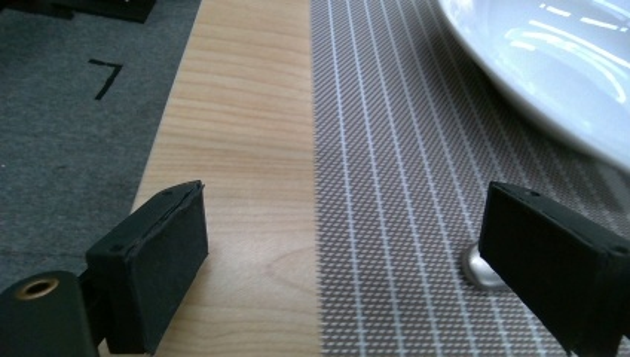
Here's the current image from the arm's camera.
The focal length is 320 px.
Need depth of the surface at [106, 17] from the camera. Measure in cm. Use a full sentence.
The distance between the lens and the surface at [106, 17] is 121 cm.

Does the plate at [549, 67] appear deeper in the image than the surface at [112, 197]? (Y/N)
N

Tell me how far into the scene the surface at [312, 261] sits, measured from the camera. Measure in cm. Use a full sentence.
In camera coordinates, the surface at [312, 261] has a depth of 11 cm.

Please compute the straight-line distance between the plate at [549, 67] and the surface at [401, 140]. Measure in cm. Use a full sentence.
The segment joining the plate at [549, 67] and the surface at [401, 140] has a length of 13 cm.

